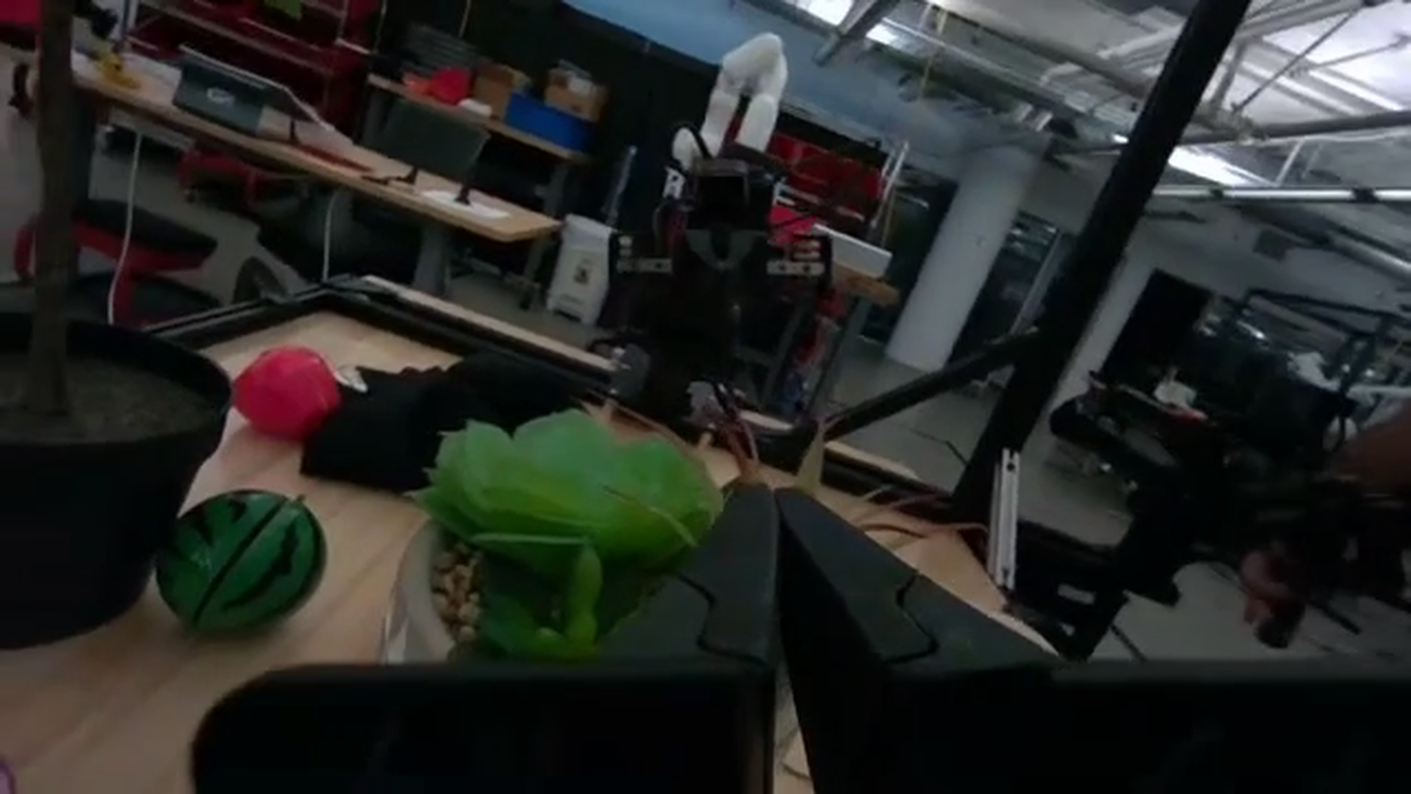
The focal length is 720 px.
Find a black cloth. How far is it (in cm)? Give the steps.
Pixel: (375, 442)
Edge pixels: (307, 439), (577, 407)
Span in pixels = sqrt((577 - 307)^2 + (439 - 407)^2) = 272 px
Real span: about 17.8 cm
Distance = focal length * real span / span in pixels = 720 * 17.8 / 272 = 47.1 cm
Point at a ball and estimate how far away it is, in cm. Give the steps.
Pixel: (243, 559)
Edge pixels: (235, 493), (245, 629)
Span in pixels = sqrt((245 - 235)^2 + (629 - 493)^2) = 136 px
Real span: about 5.8 cm
Distance = focal length * real span / span in pixels = 720 * 5.8 / 136 = 30.7 cm
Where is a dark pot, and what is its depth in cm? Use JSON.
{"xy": [91, 495], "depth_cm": 25.2}
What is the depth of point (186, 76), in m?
2.15
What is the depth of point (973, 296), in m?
5.56
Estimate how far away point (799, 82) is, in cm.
515.8
